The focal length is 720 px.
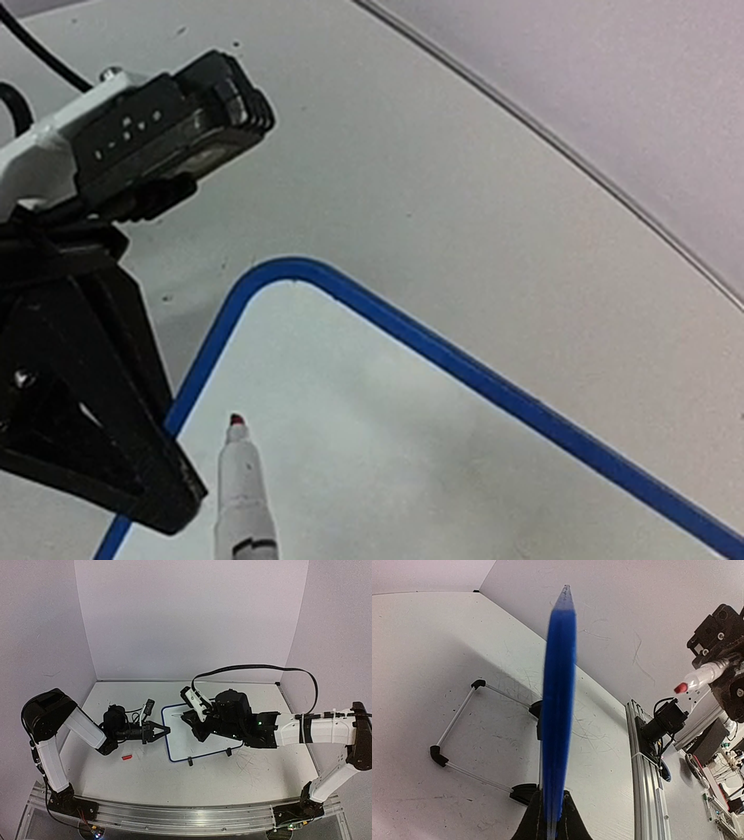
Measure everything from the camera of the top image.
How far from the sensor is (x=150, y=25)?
1.953 ft

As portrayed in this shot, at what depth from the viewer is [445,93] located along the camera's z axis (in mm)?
636

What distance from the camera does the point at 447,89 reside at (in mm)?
639

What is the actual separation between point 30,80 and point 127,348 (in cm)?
40.1

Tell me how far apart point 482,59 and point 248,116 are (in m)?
0.56

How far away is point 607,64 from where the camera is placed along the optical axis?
0.60m

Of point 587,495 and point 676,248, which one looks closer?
point 587,495

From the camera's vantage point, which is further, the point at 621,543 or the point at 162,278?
the point at 162,278

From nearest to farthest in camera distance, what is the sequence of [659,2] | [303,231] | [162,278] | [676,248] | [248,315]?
[248,315] < [162,278] < [303,231] < [659,2] < [676,248]

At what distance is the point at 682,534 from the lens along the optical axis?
0.523ft

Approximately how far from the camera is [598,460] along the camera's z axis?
0.16 metres

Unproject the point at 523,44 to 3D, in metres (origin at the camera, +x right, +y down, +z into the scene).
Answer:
(0.147, -0.218, 0.651)

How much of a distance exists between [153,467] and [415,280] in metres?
0.30

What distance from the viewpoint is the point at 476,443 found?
172 mm

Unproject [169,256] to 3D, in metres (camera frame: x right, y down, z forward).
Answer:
(-0.124, -0.014, 0.429)

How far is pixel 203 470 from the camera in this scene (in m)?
0.20

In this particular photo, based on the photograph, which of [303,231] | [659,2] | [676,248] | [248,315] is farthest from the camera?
[676,248]

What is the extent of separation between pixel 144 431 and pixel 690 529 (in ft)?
0.48

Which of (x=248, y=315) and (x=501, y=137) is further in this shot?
(x=501, y=137)

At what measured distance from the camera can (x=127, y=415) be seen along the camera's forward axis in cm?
18.9

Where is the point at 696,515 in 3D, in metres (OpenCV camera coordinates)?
(0.080, 0.056, 0.158)

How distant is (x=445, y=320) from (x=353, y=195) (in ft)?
0.38

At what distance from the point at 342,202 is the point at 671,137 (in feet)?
0.98
